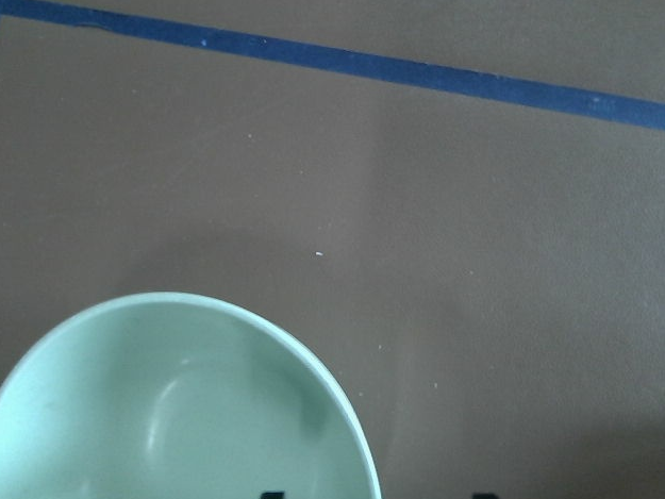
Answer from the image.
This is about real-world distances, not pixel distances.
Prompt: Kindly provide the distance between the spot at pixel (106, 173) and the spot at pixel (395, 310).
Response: 143 mm

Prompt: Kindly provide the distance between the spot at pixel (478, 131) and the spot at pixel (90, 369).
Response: 175 mm

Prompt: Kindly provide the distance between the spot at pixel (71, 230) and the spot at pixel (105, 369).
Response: 74 mm

